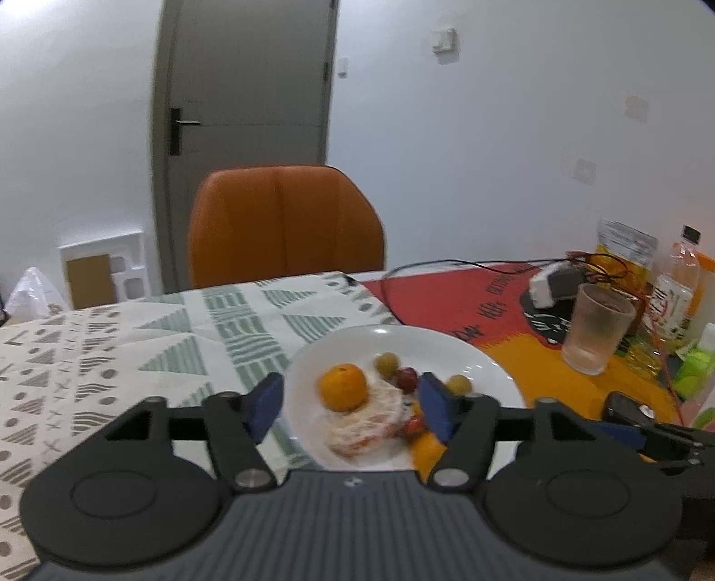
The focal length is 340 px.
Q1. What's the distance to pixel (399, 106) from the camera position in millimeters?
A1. 1136 millimeters

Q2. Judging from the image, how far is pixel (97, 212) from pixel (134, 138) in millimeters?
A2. 392 millimeters

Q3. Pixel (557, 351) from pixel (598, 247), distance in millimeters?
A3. 333 millimeters

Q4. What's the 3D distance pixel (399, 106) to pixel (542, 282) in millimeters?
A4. 936 millimeters

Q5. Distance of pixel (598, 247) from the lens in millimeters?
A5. 577 millimeters

